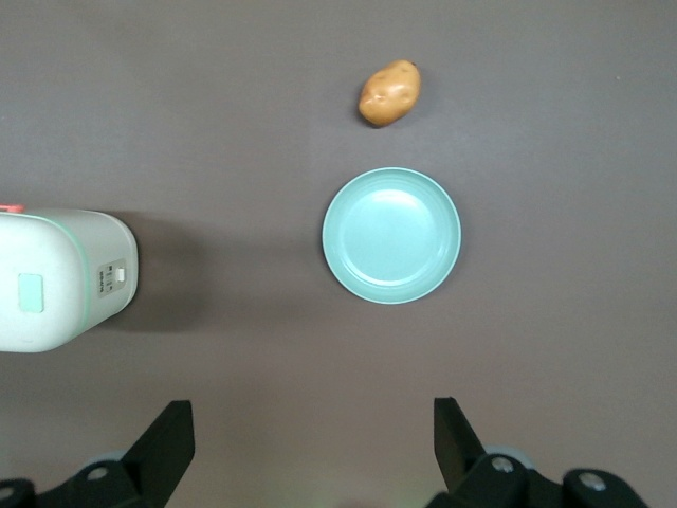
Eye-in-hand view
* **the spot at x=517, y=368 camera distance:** 25.2 inches
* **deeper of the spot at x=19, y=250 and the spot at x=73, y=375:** The spot at x=73, y=375
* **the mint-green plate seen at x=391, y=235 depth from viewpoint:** 23.8 inches
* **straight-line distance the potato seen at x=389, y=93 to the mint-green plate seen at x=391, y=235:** 7.8 inches
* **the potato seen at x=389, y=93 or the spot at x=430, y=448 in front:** The potato seen at x=389, y=93
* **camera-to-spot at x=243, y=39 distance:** 22.6 inches
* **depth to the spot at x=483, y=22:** 22.1 inches
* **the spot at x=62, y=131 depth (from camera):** 23.7 inches
